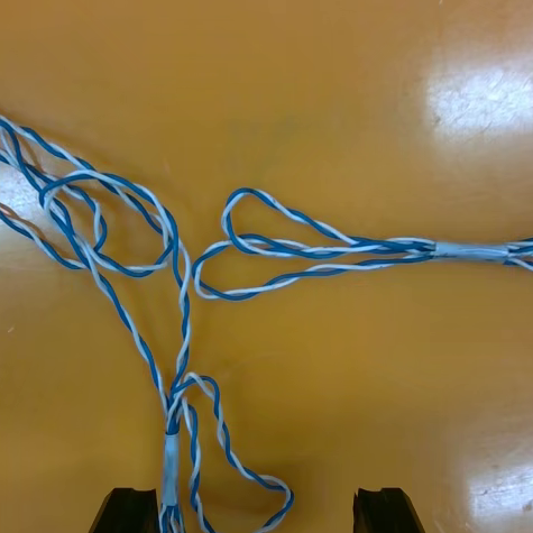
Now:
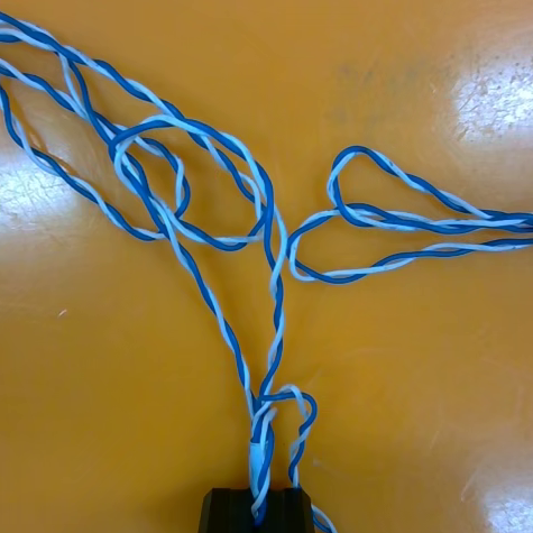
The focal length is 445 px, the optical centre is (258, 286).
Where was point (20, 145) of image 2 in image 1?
out of view
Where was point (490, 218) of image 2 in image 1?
[357, 244]
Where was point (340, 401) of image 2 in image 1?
[246, 397]
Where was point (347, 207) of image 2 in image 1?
[238, 237]
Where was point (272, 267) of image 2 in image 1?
[180, 287]
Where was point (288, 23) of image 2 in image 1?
[183, 88]
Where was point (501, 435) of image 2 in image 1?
[383, 422]
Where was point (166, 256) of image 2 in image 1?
[94, 281]
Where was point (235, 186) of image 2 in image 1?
[146, 223]
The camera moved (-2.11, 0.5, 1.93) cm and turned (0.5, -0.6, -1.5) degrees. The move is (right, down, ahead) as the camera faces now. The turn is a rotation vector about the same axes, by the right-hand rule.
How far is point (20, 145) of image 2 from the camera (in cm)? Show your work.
Match in image 1: out of view, so can't triangulate
Estimated depth: about 8.8 cm
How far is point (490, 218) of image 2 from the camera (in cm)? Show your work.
Match in image 1: (357, 244)
Lens distortion: small
Without the rotation = (357, 244) rotated by (-0.5, 0.6, 1.5) degrees = (363, 250)
Shift in x = 363 - 490 = -127 px
Pixels from centre = 363 - 258 = 105 px
Depth = (focal length * move right - pixels from centre * move ahead) / shift = (445 * (-2.11) - 105 * 1.93) / (-127) = (-938.95 - 202.65) / (-127) = -1141.6 / (-127) = 9.0 cm
